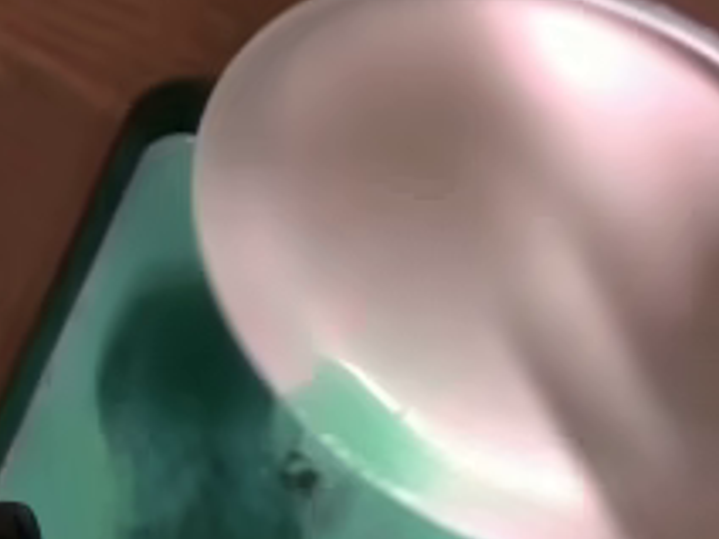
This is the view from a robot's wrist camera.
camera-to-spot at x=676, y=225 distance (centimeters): 24.8
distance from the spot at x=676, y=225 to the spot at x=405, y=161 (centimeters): 6.6
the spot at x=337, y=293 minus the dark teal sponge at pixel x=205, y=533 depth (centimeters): -10.8
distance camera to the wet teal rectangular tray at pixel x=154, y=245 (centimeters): 42.4
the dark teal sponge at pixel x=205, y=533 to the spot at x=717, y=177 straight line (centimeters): 23.6
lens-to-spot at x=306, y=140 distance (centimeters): 26.7
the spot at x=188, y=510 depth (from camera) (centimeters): 39.9
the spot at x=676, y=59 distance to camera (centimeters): 22.5
